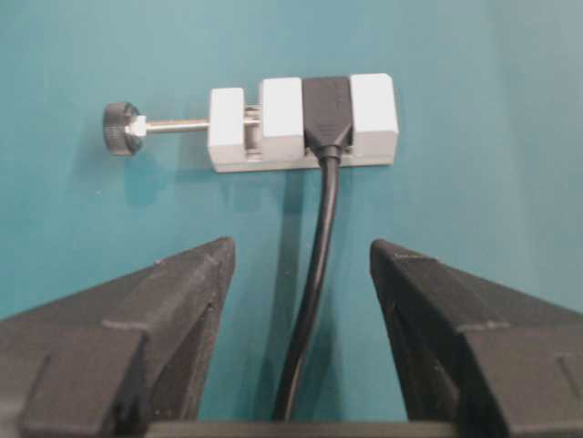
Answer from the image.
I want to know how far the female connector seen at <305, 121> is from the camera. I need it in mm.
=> 192 mm.
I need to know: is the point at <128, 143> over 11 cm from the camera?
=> Yes.
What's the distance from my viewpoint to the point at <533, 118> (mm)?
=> 214 mm.
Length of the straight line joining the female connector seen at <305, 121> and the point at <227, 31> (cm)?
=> 7.5 cm.
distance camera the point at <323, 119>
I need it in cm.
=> 19.2 cm.
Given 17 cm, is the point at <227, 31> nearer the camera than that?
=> No.
